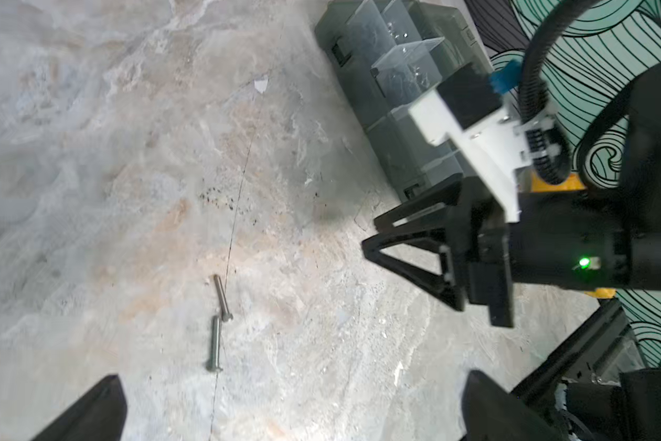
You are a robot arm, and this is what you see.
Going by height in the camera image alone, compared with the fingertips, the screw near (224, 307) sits higher.
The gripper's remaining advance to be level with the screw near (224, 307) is 15 centimetres.
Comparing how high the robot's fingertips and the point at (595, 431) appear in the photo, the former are higher.
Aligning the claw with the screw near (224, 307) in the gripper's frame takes 6 centimetres to the left and 13 centimetres down.
